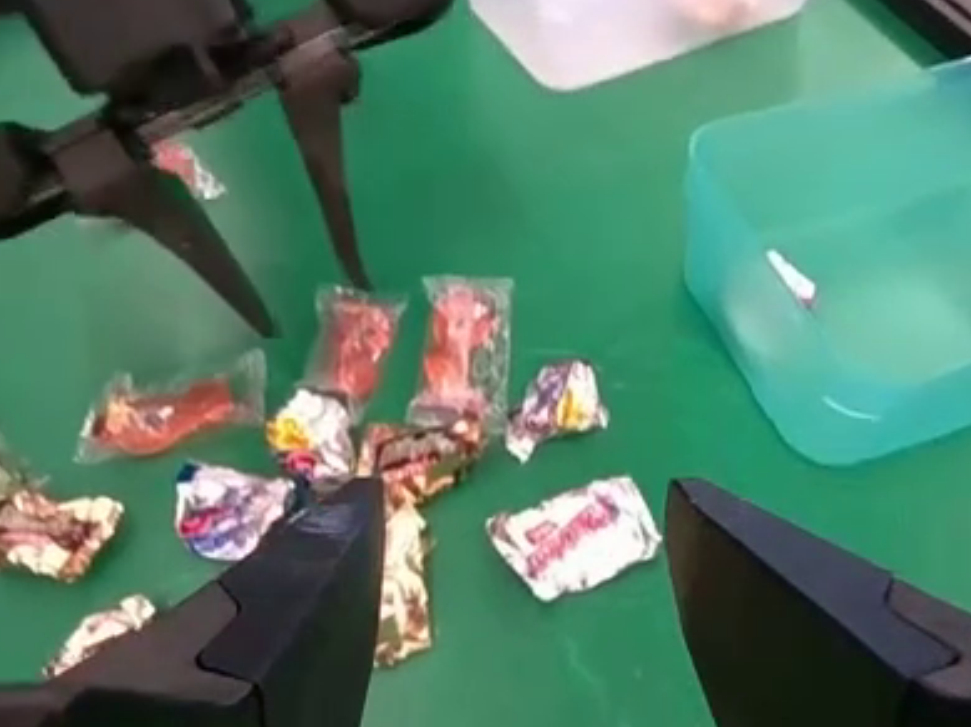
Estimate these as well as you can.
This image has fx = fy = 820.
Operator: Taking the camera as the origin, where is the candy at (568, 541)? Express it as x, y, z in centimeters along x right, y up, z backward.
Robot: 3.3, -5.1, -27.2
